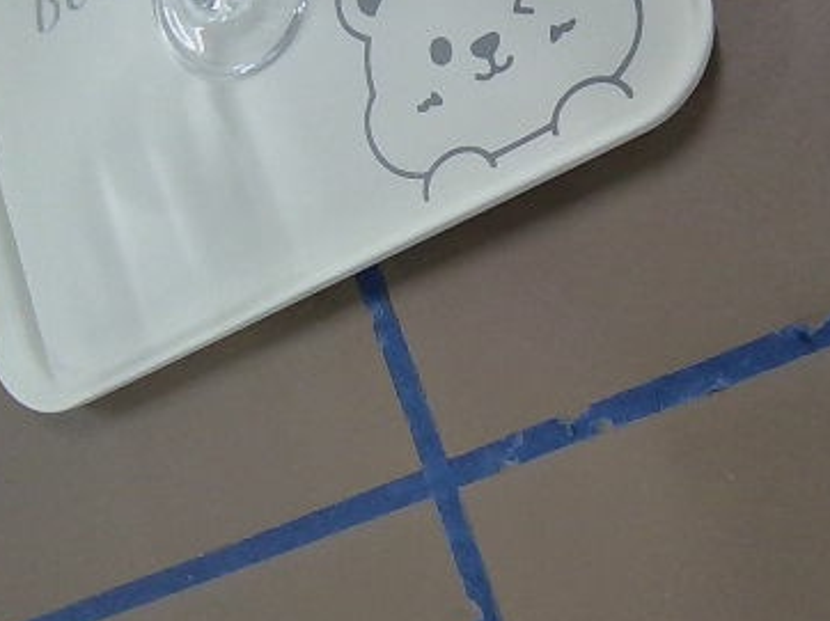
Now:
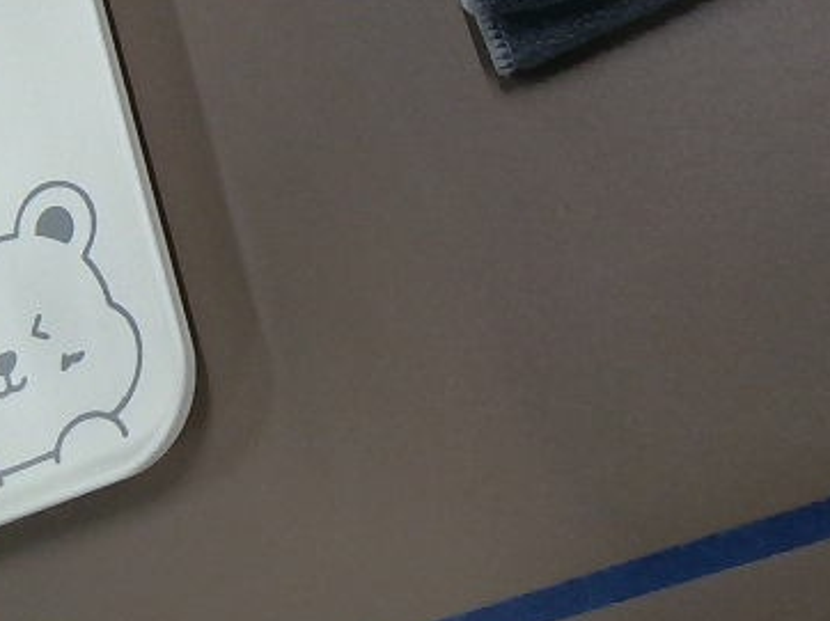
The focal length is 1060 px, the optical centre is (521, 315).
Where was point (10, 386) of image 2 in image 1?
[494, 67]
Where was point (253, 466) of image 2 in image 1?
[779, 108]
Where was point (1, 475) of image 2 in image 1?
[493, 156]
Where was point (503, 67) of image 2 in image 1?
out of view
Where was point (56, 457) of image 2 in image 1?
[553, 129]
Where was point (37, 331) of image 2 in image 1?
[520, 7]
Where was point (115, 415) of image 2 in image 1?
[617, 78]
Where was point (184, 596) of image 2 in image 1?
[709, 251]
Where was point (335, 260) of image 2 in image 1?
out of view
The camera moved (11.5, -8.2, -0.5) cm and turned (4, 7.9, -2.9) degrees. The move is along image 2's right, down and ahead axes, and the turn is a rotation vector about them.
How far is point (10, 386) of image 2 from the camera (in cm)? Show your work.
Match in image 1: (494, 67)
Lens distortion: small
Corrected for the turn = (494, 67) rotated by (-4, -7.9, 2.9) degrees = (358, 137)
Disparity in x = 358 - 10 = 348 px
Pixels from centre = 358 - 521 = -163 px
Depth = (focal length × move right - pixels from centre × move ahead) / disparity = (1060 × 11.5 - (-163) × (-0.5)) / 348 = (12190 - 81.5) / 348 = 12108.5 / 348 = 34.8 cm
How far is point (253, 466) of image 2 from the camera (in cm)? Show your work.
Match in image 1: (779, 108)
Lens distortion: small
Corrected for the turn = (779, 108) rotated by (-4, -7.9, 2.9) degrees = (634, 197)
Disparity in x = 634 - 253 = 381 px
Pixels from centre = 634 - 521 = 113 px
Depth = (focal length × move right - pixels from centre × move ahead) / disparity = (1060 × 11.5 - 113 × (-0.5)) / 381 = (12190 - (-56.5)) / 381 = 12246.5 / 381 = 32.1 cm
